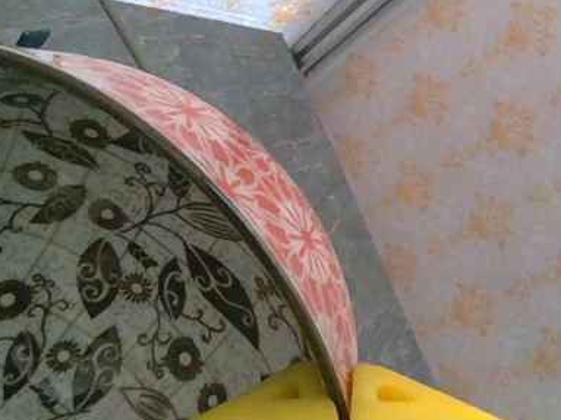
which is deeper the surface at (425,392) or the leaf-patterned bowl located at (53,274)
Answer:
leaf-patterned bowl located at (53,274)
Is the surface at (557,372) in front of the surface at (287,9), as seen from the camera?
Answer:
Yep
Which one's further back, the surface at (349,390) or the surface at (334,231)?
Answer:
surface at (334,231)
what is distance of the surface at (533,148) to the camera
Give it in cm. Digits only.
Answer:
51
What distance separates the surface at (489,169) from the camera? Give it in cm. Digits only.
Answer:
54
In the actual world, the leaf-patterned bowl located at (53,274) is how far from the surface at (533,148)? Give it in cm. Digits only.
Answer:
47
What's the length of the vector from the surface at (334,231) to the surface at (349,390)? Give it in cm. Digits only.
Answer:
46
